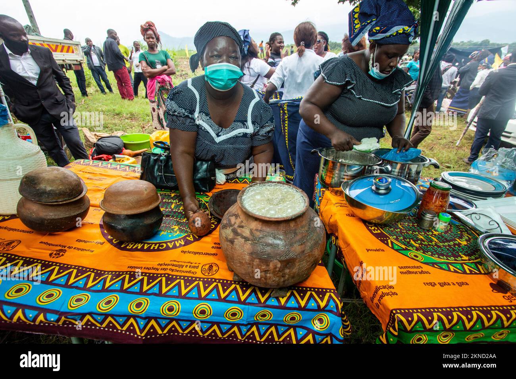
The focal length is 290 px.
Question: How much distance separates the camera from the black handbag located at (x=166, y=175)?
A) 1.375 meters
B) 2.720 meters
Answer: A

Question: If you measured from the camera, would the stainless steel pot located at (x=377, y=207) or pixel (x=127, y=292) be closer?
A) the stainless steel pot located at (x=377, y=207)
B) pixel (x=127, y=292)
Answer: B

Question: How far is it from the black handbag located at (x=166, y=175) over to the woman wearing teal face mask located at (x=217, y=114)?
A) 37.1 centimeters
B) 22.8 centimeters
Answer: A

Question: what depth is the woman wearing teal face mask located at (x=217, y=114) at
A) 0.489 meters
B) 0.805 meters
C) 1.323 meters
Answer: C

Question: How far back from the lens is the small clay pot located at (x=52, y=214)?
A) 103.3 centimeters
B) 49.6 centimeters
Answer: A

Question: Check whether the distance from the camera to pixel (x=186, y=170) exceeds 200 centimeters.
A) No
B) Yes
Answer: A

